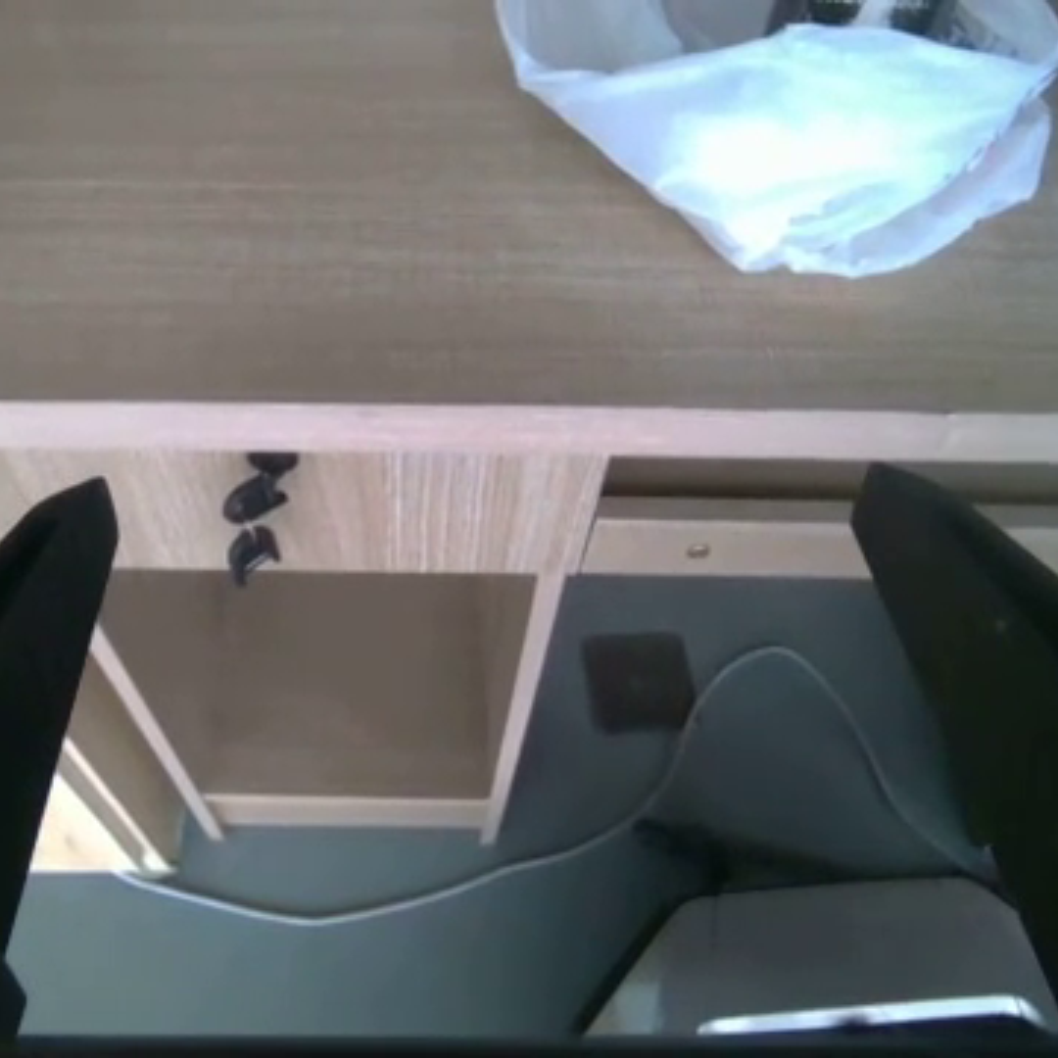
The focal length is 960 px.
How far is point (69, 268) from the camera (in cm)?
38.2
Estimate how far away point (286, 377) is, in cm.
35.1
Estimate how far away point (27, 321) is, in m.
0.366
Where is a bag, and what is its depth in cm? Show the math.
Location: (833, 142)
Opposite edges: (586, 138), (1047, 138)
Size in the image = 1047 − 586 = 461 px
Real size ≈ 18.1 cm
Depth = focal length × real size ÷ size in the image = 960 × 18.1 ÷ 461 = 37.7 cm
